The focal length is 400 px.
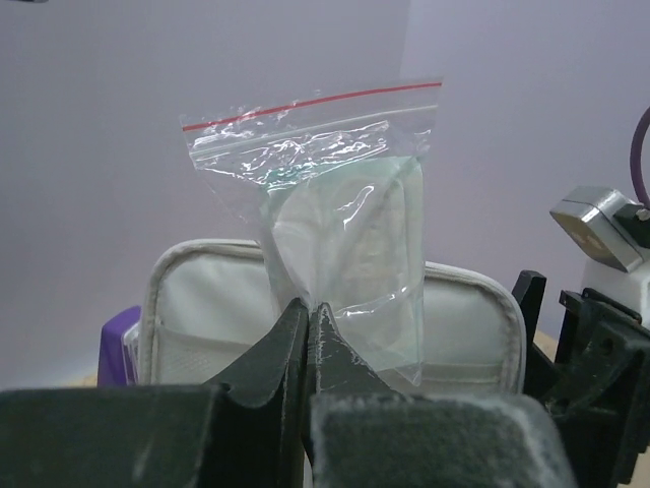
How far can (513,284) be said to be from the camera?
2.427ft

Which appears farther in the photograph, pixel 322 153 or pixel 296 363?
pixel 322 153

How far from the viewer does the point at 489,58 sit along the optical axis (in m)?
0.676

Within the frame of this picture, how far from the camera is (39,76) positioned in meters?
0.398

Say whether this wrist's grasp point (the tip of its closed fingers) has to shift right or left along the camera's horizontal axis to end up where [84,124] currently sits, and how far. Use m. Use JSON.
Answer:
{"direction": "left", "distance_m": 0.270}

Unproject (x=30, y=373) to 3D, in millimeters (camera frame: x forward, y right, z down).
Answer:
(497, -382, 160)

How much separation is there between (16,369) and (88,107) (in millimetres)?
333

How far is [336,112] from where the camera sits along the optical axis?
144 millimetres

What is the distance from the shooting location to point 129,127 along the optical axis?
0.476 m

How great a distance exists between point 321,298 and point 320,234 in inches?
0.89

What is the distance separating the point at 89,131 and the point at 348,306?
440mm

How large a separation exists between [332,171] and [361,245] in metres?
0.029

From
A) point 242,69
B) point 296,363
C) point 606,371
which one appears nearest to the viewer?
point 296,363

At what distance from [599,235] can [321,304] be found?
0.152 meters

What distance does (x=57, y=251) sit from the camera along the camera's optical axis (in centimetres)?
47.0

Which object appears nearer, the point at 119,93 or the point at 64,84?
the point at 64,84

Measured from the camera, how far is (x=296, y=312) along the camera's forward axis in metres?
0.131

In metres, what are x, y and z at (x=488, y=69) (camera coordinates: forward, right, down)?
(0.682, 0.272, -0.308)

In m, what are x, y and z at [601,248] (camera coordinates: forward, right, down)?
(0.204, 0.140, 0.001)

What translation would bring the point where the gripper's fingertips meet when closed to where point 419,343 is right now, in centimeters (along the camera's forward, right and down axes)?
(1.1, 4.4, 1.4)

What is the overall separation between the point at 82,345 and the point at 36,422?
0.602m

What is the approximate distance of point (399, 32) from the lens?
0.751 m

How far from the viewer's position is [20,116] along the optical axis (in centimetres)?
40.0

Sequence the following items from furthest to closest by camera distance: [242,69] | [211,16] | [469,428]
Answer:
[242,69]
[211,16]
[469,428]

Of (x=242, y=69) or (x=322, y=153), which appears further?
(x=242, y=69)

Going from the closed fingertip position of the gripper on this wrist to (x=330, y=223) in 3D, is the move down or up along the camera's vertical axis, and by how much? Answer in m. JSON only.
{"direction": "up", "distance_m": 0.033}

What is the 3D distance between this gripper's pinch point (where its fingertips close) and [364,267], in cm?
2.6
